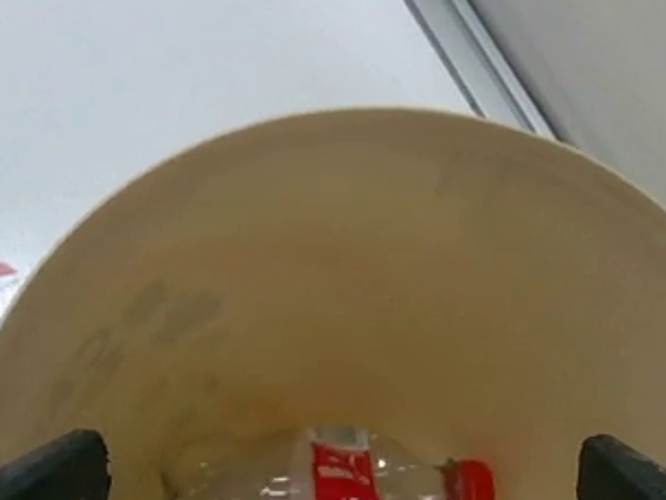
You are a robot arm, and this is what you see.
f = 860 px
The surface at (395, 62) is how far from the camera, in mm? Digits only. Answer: 596
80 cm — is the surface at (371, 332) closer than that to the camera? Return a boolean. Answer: true
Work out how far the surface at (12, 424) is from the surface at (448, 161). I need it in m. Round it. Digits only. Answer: 0.15
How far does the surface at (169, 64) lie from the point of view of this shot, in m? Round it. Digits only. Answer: 0.57
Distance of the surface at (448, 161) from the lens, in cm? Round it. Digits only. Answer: 28
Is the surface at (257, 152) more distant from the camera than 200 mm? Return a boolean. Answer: true
